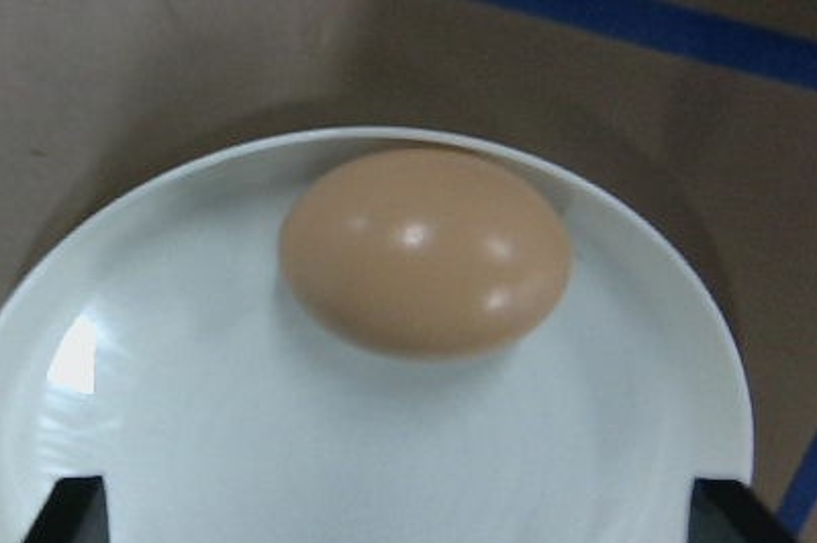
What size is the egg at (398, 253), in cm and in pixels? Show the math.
Real size ≈ 5.6 cm
Edge pixels: (280, 253), (570, 253)
Size in the image = 570 − 280 = 290 px
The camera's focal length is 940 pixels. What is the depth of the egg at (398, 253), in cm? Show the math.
Distance from the camera = focal length × real size / size in the image = 940 × 5.6 / 290 = 18.2 cm
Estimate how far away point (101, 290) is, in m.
0.203
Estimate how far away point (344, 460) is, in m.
0.227
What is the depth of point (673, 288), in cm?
20.3
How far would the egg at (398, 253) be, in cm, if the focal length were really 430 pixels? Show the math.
Distance from the camera = focal length × real size / size in the image = 430 × 5.6 / 290 = 8.3 cm
